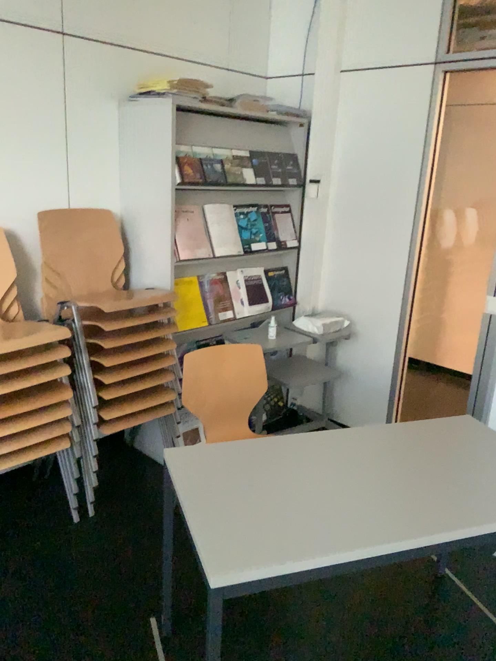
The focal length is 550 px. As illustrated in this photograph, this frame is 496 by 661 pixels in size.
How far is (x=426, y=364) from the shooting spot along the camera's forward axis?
4.76 meters

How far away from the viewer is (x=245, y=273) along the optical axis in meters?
3.18

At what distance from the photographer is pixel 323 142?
3232 mm

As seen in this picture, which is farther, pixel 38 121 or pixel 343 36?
pixel 343 36

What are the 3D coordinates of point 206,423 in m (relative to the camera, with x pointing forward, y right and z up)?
(2.50, -0.18, -0.46)

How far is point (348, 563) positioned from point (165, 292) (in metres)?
1.74

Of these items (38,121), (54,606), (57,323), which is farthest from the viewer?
(38,121)

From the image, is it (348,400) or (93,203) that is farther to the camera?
(348,400)

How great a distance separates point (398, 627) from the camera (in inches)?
79.9

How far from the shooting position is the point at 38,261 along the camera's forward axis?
2.57 metres

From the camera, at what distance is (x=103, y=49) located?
8.65 ft

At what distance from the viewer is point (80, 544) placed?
238cm

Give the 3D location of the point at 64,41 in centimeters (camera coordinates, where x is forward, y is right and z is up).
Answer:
(250, -83, 128)

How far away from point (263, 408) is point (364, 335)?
0.90 meters

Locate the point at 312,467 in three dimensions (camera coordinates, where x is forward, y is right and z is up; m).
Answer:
(1.71, 0.20, -0.45)

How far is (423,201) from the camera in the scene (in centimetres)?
293

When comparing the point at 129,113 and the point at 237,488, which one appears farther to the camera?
the point at 129,113

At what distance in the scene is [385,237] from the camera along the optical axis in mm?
3078

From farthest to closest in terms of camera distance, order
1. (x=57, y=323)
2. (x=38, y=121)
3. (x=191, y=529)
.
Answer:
1. (x=38, y=121)
2. (x=57, y=323)
3. (x=191, y=529)

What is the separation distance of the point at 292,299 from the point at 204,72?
4.67 ft

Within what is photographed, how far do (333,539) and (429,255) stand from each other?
3607 mm

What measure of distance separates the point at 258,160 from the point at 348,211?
61 cm

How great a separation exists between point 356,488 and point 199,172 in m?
1.77
